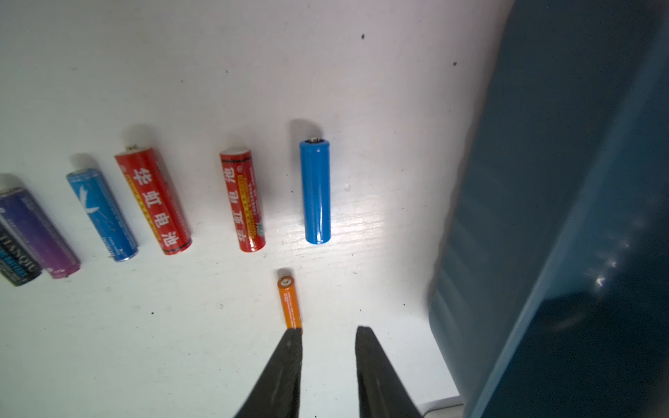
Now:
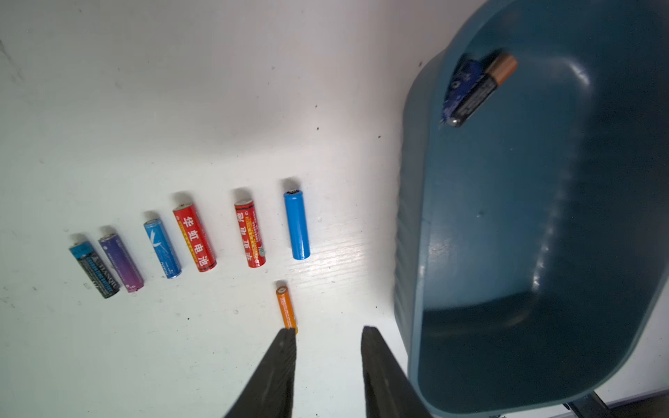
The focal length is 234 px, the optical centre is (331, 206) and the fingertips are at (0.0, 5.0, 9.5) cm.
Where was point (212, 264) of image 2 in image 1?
[184, 244]
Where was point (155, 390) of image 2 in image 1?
[112, 395]
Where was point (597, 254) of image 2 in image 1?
out of view
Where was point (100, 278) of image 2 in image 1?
[3, 256]
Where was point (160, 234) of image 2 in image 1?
[97, 193]
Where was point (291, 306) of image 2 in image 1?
[297, 302]
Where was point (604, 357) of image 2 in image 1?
out of view
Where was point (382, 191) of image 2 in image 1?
[442, 151]
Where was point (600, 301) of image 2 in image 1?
out of view
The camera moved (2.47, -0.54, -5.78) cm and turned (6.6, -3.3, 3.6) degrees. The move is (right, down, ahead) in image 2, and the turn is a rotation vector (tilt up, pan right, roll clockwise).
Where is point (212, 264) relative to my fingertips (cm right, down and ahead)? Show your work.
In image 1: (184, 244)
Lens distortion: small, but non-square pixels can throw off triangulation
Depth by eye ≈ 17.5 cm
Right of the camera ≈ -8.9 cm
Down from the camera ≈ 4.1 cm
Offset = (right, down, depth) - fingertips = (-8.9, 4.1, 17.5) - (0.0, 5.0, 9.5) = (-8.9, -0.9, 8.0) cm
Between the fingers? no
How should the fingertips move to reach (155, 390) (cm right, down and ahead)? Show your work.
In image 1: (112, 395)
Lens distortion: small
Corrected for the turn = (112, 395) rotated by (-6.6, 3.3, -3.6) degrees = (128, 447)
Parallax in y = 447 - 390 = 57 px
Pixels from centre = 447 - 206 = 241 px
Depth = (focal length × move down - pixels from centre × move ahead) / parallax = (234 × (-0.54) - 241 × (-5.78)) / 57 = (-126.36 - (-1392.98)) / 57 = 1266.62 / 57 = 22.2 cm
Right of the camera ≈ -16.8 cm
Down from the camera ≈ 16.5 cm
Offset = (right, down, depth) - fingertips = (-16.8, 16.5, 22.2) - (0.0, 5.0, 9.5) = (-16.8, 11.5, 12.7) cm
Between the fingers? no
